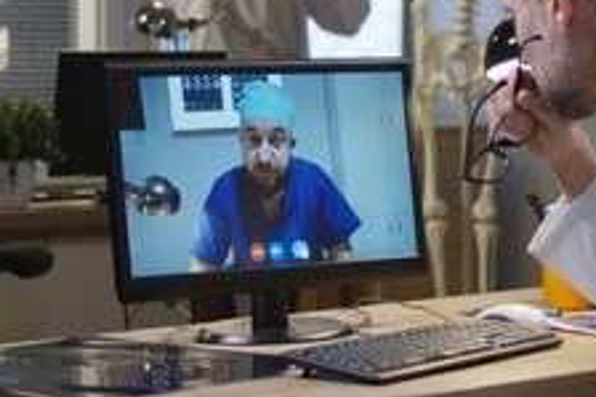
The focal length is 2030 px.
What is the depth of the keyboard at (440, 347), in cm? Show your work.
Endpoints: (306, 370), (555, 332)
Real size ≈ 34.3 cm
Size in pixels = sqrt((555 - 306)^2 + (370 - 332)^2) = 252 px
Depth = focal length * real size / size in pixels = 2030 * 34.3 / 252 = 276.3 cm
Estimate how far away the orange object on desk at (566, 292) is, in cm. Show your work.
Endpoints: (541, 266), (592, 309)
Real size ≈ 10.9 cm
Size in pixels = sqrt((592 - 541)^2 + (309 - 266)^2) = 67 px
Depth = focal length * real size / size in pixels = 2030 * 10.9 / 67 = 330.3 cm
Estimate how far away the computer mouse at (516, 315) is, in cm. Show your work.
Endpoints: (480, 310), (548, 322)
Real size ≈ 10.9 cm
Size in pixels = sqrt((548 - 480)^2 + (322 - 310)^2) = 69 px
Depth = focal length * real size / size in pixels = 2030 * 10.9 / 69 = 320.7 cm
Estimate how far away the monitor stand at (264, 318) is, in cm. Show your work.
Endpoints: (195, 336), (353, 329)
Real size ≈ 23.7 cm
Size in pixels = sqrt((353 - 195)^2 + (336 - 329)^2) = 158 px
Depth = focal length * real size / size in pixels = 2030 * 23.7 / 158 = 304.5 cm
